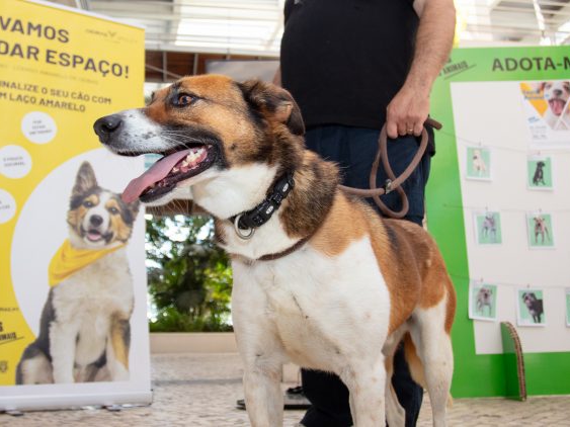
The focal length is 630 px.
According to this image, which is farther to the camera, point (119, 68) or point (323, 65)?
point (119, 68)

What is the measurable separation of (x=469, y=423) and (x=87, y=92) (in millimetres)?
3156

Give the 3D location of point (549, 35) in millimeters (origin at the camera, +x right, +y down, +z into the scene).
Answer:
(3287, -2210, 7834)

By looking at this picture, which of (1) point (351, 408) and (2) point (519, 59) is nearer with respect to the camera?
(1) point (351, 408)

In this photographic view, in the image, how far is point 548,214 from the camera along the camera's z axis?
4588mm

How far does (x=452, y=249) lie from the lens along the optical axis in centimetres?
452

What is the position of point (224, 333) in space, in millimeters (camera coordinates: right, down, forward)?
(-1296, 2562, 13591)

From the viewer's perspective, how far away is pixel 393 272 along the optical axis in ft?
6.67

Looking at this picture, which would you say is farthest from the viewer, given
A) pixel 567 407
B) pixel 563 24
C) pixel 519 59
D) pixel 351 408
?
pixel 563 24

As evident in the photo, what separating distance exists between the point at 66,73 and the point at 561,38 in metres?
6.37

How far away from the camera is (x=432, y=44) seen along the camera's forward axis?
2.45m

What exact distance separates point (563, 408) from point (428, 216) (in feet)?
5.01

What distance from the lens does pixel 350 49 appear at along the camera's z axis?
2495mm

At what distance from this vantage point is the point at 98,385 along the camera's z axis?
4005mm

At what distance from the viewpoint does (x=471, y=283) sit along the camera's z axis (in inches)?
176

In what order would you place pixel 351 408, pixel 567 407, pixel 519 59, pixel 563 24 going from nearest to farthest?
pixel 351 408
pixel 567 407
pixel 519 59
pixel 563 24

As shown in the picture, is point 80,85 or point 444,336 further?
point 80,85

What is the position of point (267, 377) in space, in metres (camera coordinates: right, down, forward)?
(-0.05, 0.50, 1.93)

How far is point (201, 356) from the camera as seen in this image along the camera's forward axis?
11861mm

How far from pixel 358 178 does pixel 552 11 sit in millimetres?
6366

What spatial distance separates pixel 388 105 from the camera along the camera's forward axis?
2434mm

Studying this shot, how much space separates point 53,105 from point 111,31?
26.1 inches

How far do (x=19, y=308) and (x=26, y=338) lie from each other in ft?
0.62
